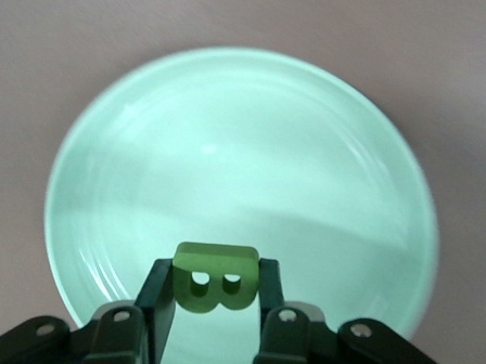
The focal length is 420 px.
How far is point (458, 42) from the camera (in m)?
0.211
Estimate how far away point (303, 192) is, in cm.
22.8
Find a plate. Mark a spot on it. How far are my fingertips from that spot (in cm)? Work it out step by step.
Where the fingertips would meet: at (214, 298), depth ≈ 16.4 cm
Plate: at (224, 145), depth ≈ 22.7 cm
Forward = object depth - fingertip depth = 22.7 - 16.4 = 6.3 cm
Right of the fingertips ≈ 0.1 cm
Down from the fingertips ≈ -5.9 cm
Total distance = √(forward² + right² + down²) = √(6.3² + 0.1² + (-5.9)²) = 8.6 cm
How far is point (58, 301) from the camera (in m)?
0.260
